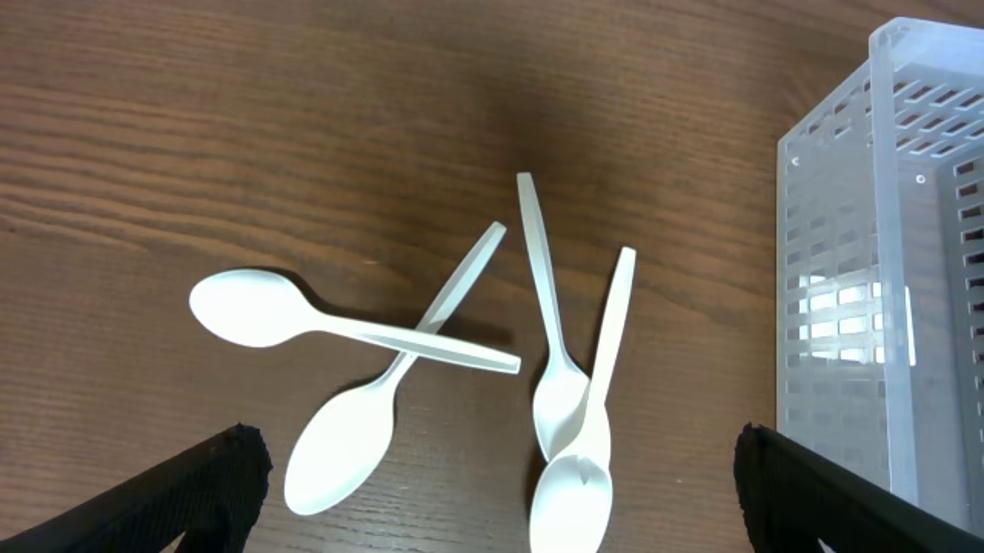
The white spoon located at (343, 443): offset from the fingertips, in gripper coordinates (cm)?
left by 7.0 / down by 9.9 / forward by 10.3
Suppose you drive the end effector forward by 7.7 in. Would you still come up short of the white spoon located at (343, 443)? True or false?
False.
